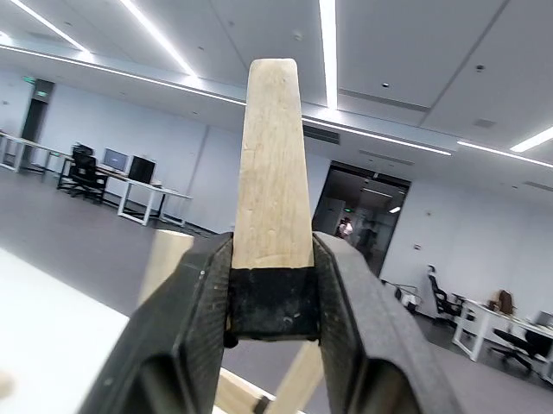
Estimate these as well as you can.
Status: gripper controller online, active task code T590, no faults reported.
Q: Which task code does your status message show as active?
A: The active task code is T590.
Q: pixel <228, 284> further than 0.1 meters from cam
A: No.
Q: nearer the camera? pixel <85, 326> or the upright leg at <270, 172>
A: upright leg at <270, 172>
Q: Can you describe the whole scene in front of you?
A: Your dark gripper is holding a light wooden piece that points up toward the ceiling. Behind it is a tilted view of a large office-like room with pale walls, a grey floor and long strip lights. Desks and black chairs stand along the sides, and there is a dark glassy doorway in the back wall.
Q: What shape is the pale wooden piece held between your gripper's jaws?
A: Long and flat, like a bar
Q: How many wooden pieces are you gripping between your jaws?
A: You are gripping one wooden piece.
